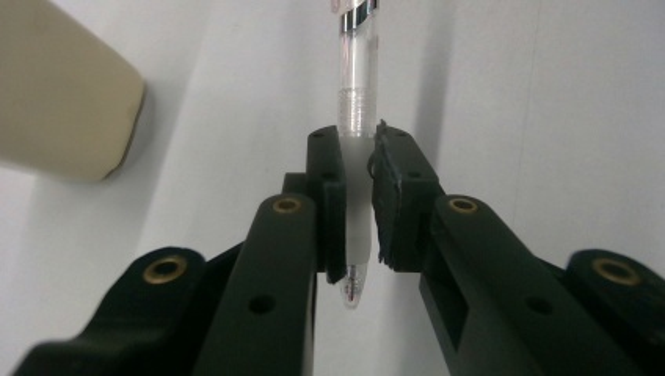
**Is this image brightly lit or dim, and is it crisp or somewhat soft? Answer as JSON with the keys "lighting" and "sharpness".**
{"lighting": "dim", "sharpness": "somewhat soft"}

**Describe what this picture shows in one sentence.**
A black two-fingered gripper is positioned around a clear and white pen over a pale surface, with part of a cream-coloured object at the upper left.

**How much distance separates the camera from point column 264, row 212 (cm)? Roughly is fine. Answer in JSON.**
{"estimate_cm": 8}

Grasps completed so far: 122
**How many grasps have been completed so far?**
122 grasps

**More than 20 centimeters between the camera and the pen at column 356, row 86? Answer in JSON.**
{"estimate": false}

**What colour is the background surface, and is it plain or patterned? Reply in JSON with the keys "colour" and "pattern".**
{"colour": "pale grey-white", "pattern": "plain"}

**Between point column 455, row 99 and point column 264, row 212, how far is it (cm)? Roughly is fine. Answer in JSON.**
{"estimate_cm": 14}

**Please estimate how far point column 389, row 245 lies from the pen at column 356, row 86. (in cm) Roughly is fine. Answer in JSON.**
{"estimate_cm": 4}

